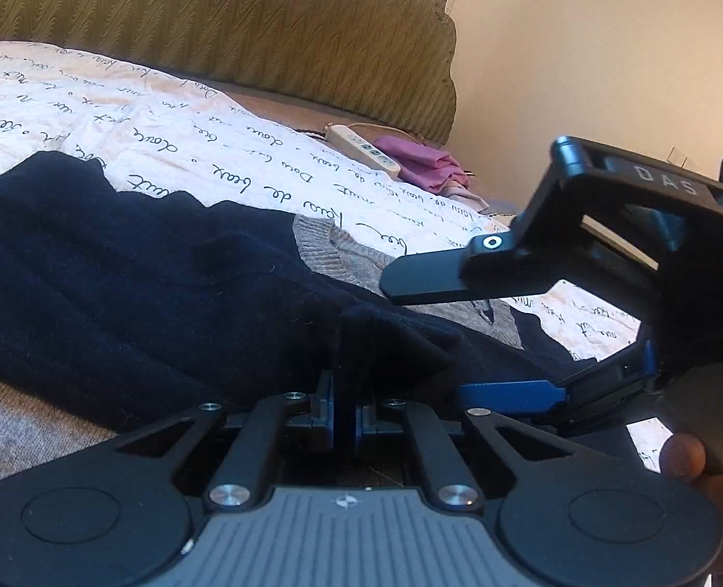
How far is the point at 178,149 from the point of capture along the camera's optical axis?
0.281 meters

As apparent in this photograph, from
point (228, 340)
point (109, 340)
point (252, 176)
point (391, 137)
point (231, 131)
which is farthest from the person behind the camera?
point (391, 137)

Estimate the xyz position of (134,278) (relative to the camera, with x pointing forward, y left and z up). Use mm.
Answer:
(140, 93, 6)

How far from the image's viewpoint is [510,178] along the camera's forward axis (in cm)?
185.9

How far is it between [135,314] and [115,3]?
763 mm

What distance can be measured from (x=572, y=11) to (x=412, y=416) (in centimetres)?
232.1

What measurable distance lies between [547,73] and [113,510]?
2212mm

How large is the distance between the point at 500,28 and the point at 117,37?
1.868 m

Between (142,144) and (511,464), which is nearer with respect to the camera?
(511,464)

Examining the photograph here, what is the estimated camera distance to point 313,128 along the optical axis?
0.796 meters

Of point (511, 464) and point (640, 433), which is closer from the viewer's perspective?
point (511, 464)

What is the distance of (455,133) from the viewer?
197.3 cm

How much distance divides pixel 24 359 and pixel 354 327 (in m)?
0.110

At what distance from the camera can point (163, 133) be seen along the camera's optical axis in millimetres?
291

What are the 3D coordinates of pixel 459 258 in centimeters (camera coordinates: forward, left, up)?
(14.8, -3.8, 1.4)

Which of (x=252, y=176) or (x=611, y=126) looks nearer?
(x=252, y=176)

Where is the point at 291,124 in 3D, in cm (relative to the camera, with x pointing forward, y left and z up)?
(74.3, 14.1, 35.1)

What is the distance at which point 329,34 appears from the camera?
93.3 centimetres

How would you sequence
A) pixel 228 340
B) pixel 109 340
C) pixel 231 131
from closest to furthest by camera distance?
pixel 109 340
pixel 228 340
pixel 231 131

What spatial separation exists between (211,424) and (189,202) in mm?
179

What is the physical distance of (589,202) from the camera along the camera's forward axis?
103 mm

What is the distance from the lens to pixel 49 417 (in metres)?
0.085

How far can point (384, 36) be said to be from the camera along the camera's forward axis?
1089mm
